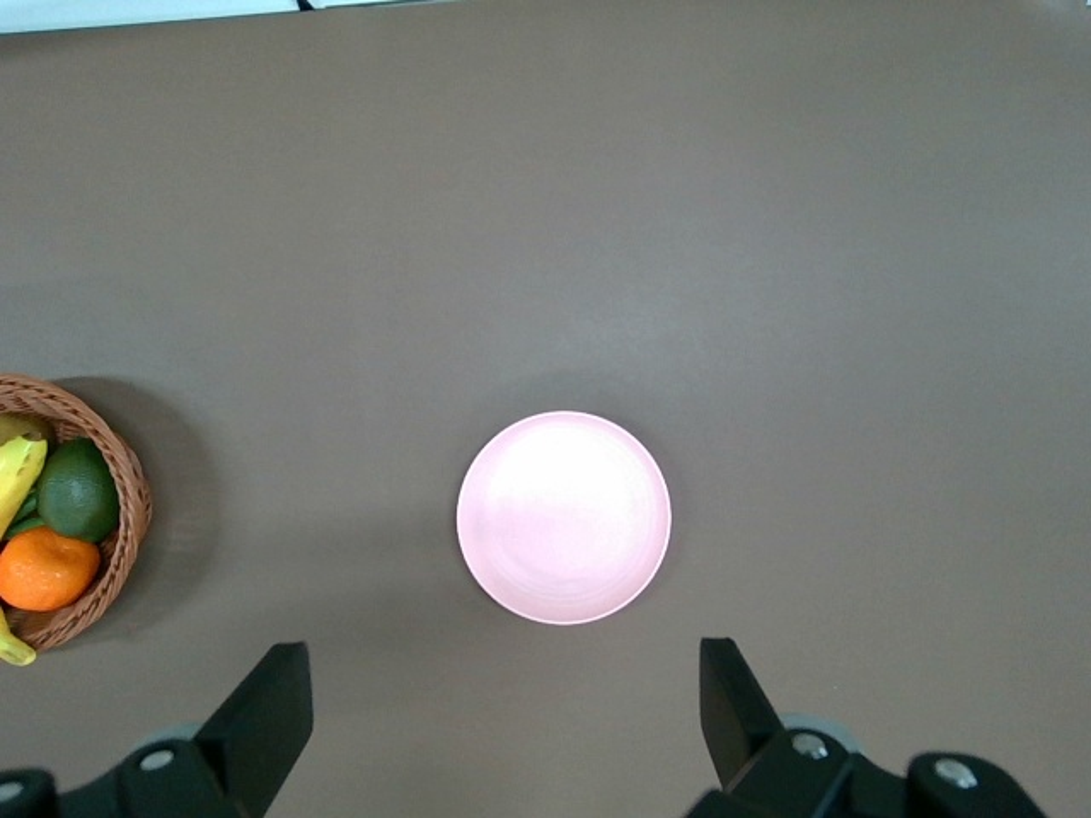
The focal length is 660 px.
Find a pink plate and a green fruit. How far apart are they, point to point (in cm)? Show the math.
Pink plate: at (563, 501), depth ~ 62.1 cm
Green fruit: at (77, 493), depth ~ 55.1 cm
Difference across the image ~ 41.1 cm
Depth difference = 62.1 - 55.1 = 7.0 cm
Straight-line distance = sqrt(difference across the image**2 + depth difference**2) = sqrt(41.1**2 + 7.0**2) = 41.7 cm
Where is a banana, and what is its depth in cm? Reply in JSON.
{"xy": [24, 452], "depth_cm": 53.2}
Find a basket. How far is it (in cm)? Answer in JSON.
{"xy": [24, 396], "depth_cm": 56.1}
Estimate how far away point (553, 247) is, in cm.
62.5
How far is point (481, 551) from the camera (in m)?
0.613
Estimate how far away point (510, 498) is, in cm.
61.9
